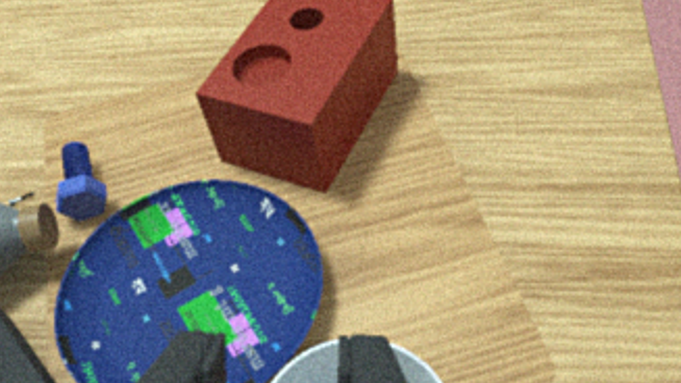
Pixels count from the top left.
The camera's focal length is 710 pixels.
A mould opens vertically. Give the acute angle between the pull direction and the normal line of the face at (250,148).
90 deg
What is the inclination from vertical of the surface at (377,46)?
0 deg
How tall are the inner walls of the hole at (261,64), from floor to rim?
11 mm
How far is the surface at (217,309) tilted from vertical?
90 deg
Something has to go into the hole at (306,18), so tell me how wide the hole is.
24 mm
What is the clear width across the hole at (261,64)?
40 mm
